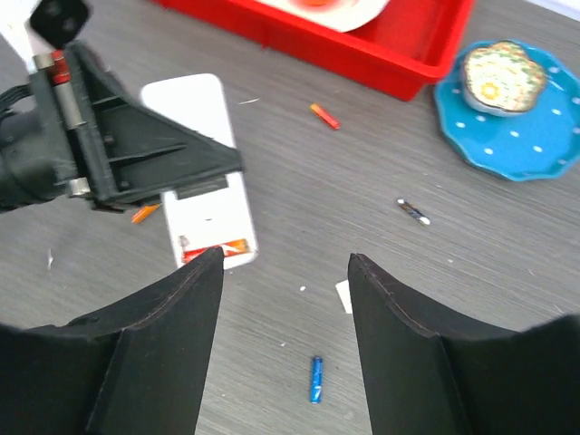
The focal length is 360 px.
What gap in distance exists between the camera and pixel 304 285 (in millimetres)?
390

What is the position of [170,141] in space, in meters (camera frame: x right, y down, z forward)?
(-0.076, -0.047, 0.223)

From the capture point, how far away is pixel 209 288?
0.415ft

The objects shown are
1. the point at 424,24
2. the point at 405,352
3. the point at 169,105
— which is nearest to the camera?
the point at 405,352

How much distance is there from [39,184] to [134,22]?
34.6 centimetres

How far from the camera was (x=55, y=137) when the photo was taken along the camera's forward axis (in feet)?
0.647

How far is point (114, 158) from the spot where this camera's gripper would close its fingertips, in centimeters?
13.3

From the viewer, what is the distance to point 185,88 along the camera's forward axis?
235 mm

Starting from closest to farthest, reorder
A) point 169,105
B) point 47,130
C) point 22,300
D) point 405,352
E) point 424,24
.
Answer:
1. point 405,352
2. point 47,130
3. point 169,105
4. point 22,300
5. point 424,24

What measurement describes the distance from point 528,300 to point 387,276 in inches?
14.83

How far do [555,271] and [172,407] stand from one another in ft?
1.521

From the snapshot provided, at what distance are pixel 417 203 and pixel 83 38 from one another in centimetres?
47.3

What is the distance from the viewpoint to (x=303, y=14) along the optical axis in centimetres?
44.3

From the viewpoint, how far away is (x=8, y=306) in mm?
370

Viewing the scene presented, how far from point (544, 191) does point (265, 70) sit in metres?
0.379

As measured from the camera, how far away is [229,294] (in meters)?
0.383

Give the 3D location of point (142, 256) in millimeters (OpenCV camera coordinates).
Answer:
(-164, 43, 389)

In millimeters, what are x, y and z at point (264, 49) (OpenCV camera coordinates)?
(-36, -221, 464)

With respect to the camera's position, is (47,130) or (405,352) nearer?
(405,352)

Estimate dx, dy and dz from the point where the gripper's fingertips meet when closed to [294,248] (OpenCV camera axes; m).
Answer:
(0.006, 0.017, 0.250)

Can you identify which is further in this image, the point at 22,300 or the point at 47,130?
the point at 22,300

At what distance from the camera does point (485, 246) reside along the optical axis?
1.348ft

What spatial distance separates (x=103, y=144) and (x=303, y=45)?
0.303 metres

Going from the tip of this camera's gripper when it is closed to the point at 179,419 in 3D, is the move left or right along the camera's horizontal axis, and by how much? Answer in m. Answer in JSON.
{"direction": "left", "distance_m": 0.027}

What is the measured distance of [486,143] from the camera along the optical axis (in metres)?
0.433

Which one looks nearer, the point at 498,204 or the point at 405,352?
the point at 405,352

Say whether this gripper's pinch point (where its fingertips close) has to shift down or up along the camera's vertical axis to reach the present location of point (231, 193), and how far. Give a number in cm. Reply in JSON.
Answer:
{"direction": "up", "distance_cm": 3.4}
